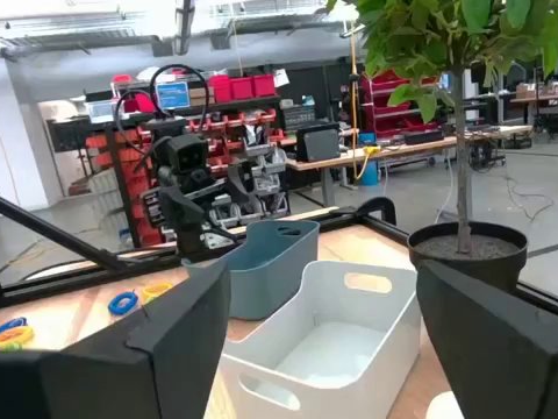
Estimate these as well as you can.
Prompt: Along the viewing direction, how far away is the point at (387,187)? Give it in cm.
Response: 436.4 cm

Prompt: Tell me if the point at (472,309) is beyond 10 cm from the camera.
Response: no

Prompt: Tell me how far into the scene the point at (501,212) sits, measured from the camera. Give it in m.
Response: 3.143 m

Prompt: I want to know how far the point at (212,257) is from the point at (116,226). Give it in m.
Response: 2.198 m

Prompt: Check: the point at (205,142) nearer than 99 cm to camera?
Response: yes

